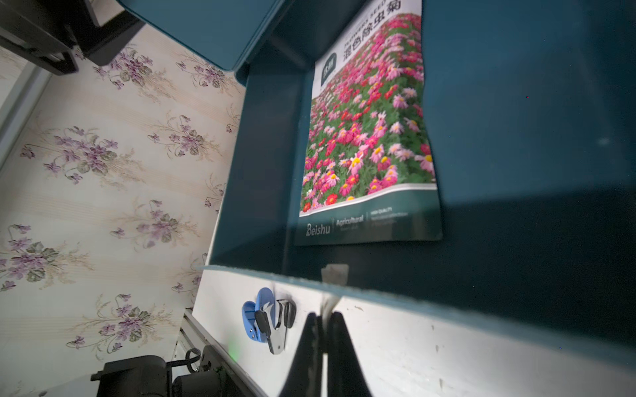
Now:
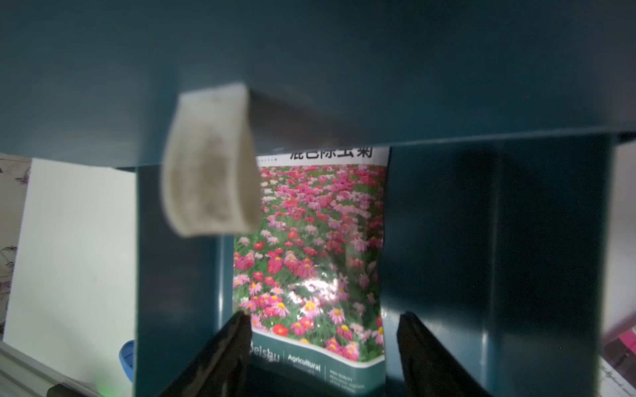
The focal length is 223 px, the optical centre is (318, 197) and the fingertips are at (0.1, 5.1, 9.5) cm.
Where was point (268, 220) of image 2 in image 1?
[328, 117]
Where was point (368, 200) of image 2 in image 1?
[399, 38]
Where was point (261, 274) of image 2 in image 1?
[321, 161]
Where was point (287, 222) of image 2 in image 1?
[340, 108]
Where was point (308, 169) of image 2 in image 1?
[354, 57]
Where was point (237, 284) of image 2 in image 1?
[305, 182]
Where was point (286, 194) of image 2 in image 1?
[340, 88]
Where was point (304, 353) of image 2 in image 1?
[350, 211]
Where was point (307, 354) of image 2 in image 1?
[352, 210]
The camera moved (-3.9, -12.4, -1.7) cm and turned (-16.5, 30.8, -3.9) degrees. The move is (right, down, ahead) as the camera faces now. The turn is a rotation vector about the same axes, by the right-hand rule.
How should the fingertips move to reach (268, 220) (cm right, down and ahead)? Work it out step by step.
Match in image 1: (328, 117)
Lens distortion: small
Corrected for the turn = (328, 117) rotated by (16.5, -30.8, 3.9) degrees = (197, 10)
Parallax in y = 10 − 220 = -210 px
Pixels from centre = 10 − 197 = -187 px
Depth = (focal length × move down − pixels from centre × move ahead) / parallax = (223 × (-12.4) − (-187) × (-1.7)) / (-210) = (-2765.2 − 317.9) / (-210) = -3083.1 / (-210) = 14.7 cm
Right of the camera = (x − centre x) × depth / focal length = (268 − 318) × 14.7 / 223 = -3.3 cm
Down from the camera = (y − centre y) × depth / focal length = (220 − 197) × 14.7 / 223 = 1.5 cm
Offset = (right, down, depth) − fingertips = (-3.3, 1.5, 14.7) − (0.1, 5.1, 9.5) = (-3.4, -3.6, 5.2) cm
Between the fingers? no
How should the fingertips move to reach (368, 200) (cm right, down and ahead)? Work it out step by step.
Match in image 1: (399, 38)
Lens distortion: small
Corrected for the turn = (399, 38) rotated by (16.5, -30.8, 3.9) degrees = (295, -66)
Parallax in y = -66 − 200 = -266 px
Pixels from centre = -66 − 197 = -263 px
Depth = (focal length × move down − pixels from centre × move ahead) / parallax = (223 × (-12.4) − (-263) × (-1.7)) / (-266) = (-2765.2 − 447.1) / (-266) = -3212.3 / (-266) = 12.1 cm
Right of the camera = (x − centre x) × depth / focal length = (368 − 318) × 12.1 / 223 = 2.7 cm
Down from the camera = (y − centre y) × depth / focal length = (200 − 197) × 12.1 / 223 = 0.2 cm
Offset = (right, down, depth) − fingertips = (2.7, 0.2, 12.1) − (0.1, 5.1, 9.5) = (2.6, -4.9, 2.6) cm
Between the fingers? no
